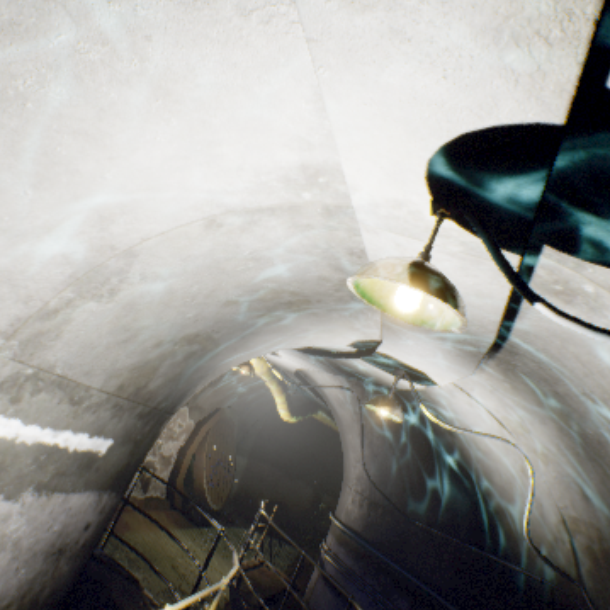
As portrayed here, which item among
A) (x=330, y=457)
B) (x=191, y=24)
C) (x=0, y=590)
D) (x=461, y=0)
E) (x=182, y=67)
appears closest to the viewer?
(x=461, y=0)

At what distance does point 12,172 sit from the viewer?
2.36 m

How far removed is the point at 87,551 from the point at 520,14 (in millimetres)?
5846

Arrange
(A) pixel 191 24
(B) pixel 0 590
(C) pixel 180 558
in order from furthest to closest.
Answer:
(C) pixel 180 558, (B) pixel 0 590, (A) pixel 191 24

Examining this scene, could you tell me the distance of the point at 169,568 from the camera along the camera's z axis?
11805mm

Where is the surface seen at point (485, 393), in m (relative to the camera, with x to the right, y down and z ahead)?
(1.71, 0.84, 5.59)

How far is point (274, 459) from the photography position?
65.7 feet

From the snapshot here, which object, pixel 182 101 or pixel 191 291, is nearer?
pixel 182 101

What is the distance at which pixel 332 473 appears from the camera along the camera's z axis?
21.1 meters

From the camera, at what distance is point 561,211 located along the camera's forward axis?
89.6 inches

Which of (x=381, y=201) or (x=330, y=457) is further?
(x=330, y=457)

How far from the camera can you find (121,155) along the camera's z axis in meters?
2.51

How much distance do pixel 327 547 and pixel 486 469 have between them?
14.3ft

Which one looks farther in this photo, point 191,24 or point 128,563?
point 128,563

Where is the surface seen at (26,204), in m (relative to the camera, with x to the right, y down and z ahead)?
(-1.40, -0.50, 2.56)

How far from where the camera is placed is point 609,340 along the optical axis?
6.52 ft

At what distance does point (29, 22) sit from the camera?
1775 mm

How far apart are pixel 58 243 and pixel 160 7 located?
5.18 ft

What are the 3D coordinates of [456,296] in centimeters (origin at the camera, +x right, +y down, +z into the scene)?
(54, -4, 206)

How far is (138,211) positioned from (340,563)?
8122 millimetres

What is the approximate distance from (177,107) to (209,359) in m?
3.40

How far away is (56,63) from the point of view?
1955 mm

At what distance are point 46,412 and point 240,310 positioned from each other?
5.56ft
